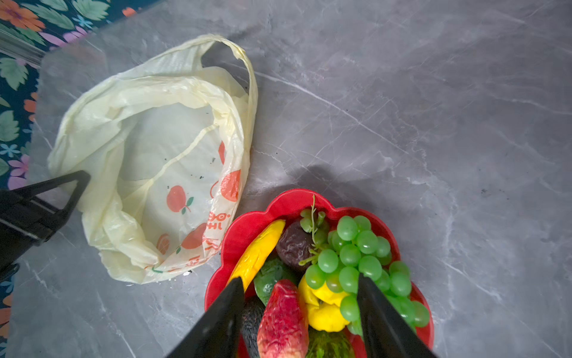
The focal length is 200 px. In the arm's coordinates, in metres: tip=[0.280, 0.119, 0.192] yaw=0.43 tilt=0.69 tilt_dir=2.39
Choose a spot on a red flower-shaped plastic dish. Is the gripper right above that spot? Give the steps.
Red flower-shaped plastic dish: pixel (284, 208)
Going straight down, the gripper lands at: (325, 252)
Offset right in the picture ≈ -0.061 m
Offset up in the picture ≈ 0.038 m
Picture right, in the arm's axes = (cos(yaw), sin(yaw)) = (cos(0.43), sin(0.43)) = (0.909, 0.417)
Picture up, in the arm's axes = (-sin(yaw), cos(yaw)) = (-0.417, 0.909)
Move = offset right × picture right + offset up × picture up = -0.061 × (0.909, 0.417) + 0.038 × (-0.417, 0.909) = (-0.071, 0.009) m
New position = tip + move = (0.280, 0.119) + (-0.071, 0.009) = (0.209, 0.128) m
Distance to move = √((-0.071)² + 0.009²) = 0.072 m
Lined up (within 0.02 m)? 0.072 ≥ 0.02, so no
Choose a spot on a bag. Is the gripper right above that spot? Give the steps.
Bag: pixel (175, 167)
Going straight down, the gripper lands at: (325, 252)
Offset right in the picture ≈ -0.280 m
Offset up in the picture ≈ 0.106 m
Picture right, in the arm's axes = (cos(yaw), sin(yaw)) = (cos(0.43), sin(0.43)) = (0.909, 0.417)
Picture up, in the arm's axes = (-sin(yaw), cos(yaw)) = (-0.417, 0.909)
Move = offset right × picture right + offset up × picture up = -0.280 × (0.909, 0.417) + 0.106 × (-0.417, 0.909) = (-0.299, -0.020) m
New position = tip + move = (0.280, 0.119) + (-0.299, -0.020) = (-0.019, 0.099) m
Distance to move = √((-0.299)² + (-0.020)²) = 0.300 m
Lined up (within 0.02 m)? 0.300 ≥ 0.02, so no
